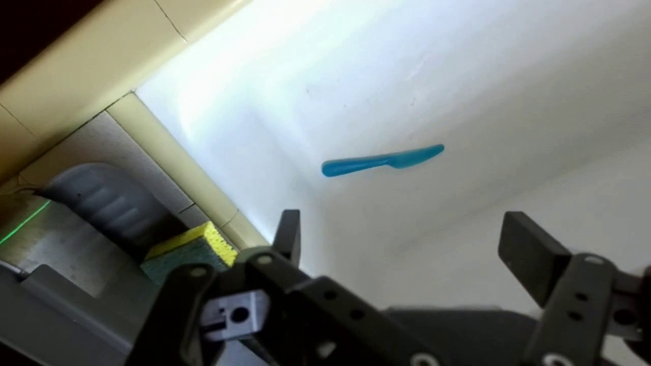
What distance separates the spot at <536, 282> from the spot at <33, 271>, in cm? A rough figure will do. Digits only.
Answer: 28
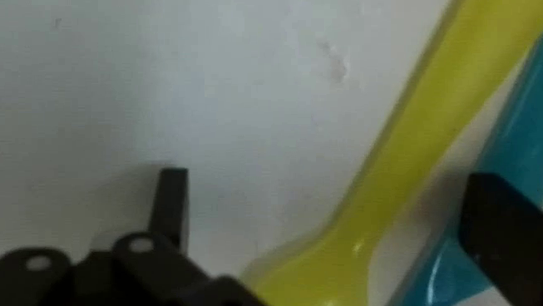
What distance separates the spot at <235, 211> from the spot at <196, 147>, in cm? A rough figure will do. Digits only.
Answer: 2
